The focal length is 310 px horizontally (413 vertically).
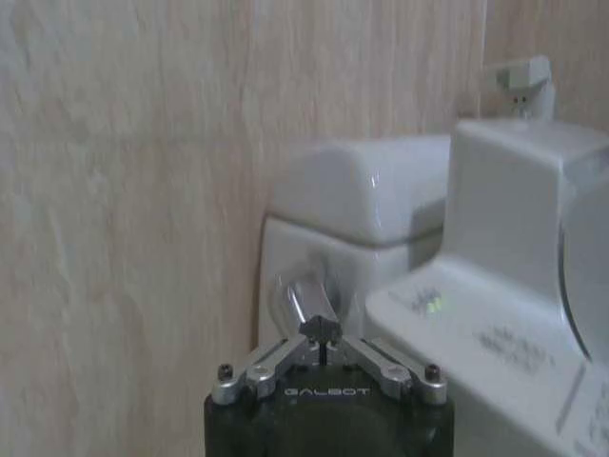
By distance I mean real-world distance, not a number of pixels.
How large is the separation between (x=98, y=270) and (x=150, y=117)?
0.109 meters

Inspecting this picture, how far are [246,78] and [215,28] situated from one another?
0.047m

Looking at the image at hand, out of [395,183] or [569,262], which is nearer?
[569,262]

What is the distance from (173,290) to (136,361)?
0.181 ft

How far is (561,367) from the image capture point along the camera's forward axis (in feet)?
0.474

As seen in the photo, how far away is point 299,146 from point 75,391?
288mm

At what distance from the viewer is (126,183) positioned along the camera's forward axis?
10.62 inches

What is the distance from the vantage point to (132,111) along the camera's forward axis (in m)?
0.269

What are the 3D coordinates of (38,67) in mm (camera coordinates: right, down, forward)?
(-195, -90, 224)

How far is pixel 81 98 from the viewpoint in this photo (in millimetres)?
243

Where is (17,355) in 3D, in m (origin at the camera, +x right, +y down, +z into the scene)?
(-0.211, 0.067, 0.225)

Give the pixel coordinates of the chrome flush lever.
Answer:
(301, 303)

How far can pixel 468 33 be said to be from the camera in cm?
70.1

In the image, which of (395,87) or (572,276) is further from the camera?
(395,87)

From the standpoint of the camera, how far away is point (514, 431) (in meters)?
0.122

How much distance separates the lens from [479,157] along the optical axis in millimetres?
205

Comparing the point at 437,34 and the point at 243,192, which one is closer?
the point at 243,192

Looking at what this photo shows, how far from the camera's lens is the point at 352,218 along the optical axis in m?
0.257
